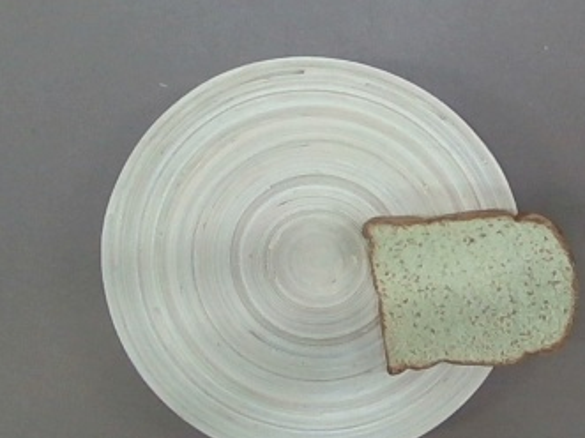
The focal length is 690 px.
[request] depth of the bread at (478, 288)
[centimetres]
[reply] 47.8
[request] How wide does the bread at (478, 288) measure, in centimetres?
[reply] 13.8
